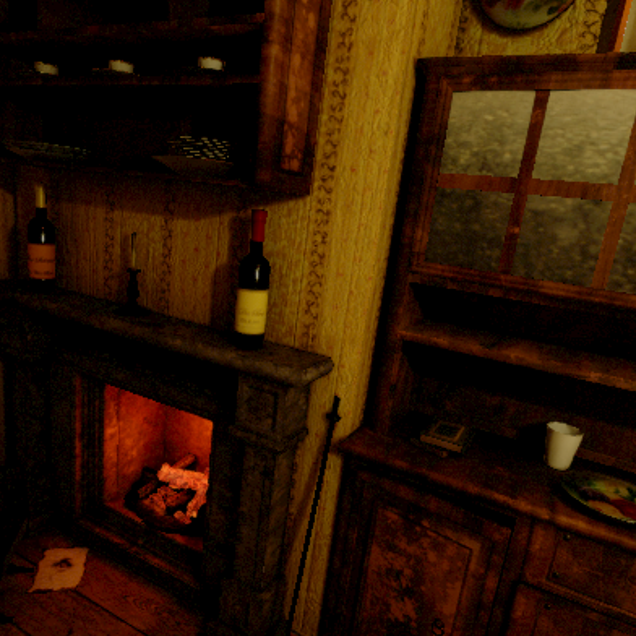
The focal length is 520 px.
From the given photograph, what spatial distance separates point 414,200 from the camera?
174cm

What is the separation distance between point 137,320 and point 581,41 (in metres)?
1.88

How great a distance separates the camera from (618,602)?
1.49m

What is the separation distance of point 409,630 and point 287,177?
1560 mm

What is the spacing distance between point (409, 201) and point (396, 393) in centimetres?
70

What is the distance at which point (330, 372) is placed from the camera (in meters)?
1.83

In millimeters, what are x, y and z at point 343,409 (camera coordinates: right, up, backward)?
(85, -328, -1826)

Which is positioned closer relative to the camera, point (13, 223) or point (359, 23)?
point (359, 23)

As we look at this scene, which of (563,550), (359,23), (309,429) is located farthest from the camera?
(309,429)

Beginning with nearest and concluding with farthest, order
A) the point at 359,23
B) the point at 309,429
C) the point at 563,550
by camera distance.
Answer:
the point at 563,550 < the point at 359,23 < the point at 309,429

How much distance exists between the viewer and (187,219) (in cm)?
202

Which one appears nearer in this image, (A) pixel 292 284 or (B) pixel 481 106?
(B) pixel 481 106

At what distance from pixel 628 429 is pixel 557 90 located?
3.81 ft

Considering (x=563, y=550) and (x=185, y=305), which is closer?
(x=563, y=550)

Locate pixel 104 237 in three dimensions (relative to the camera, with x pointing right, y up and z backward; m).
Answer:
(-0.93, 0.34, -2.24)

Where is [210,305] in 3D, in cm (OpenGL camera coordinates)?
(-43, 4, -203)

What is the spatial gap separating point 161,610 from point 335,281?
160 cm

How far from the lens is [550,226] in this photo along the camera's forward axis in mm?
1544

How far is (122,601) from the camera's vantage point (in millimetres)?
2149

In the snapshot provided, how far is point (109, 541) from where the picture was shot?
7.89 ft

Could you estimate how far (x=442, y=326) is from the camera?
1.97 metres

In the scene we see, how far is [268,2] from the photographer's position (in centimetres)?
143

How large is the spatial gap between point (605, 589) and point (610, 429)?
58 centimetres
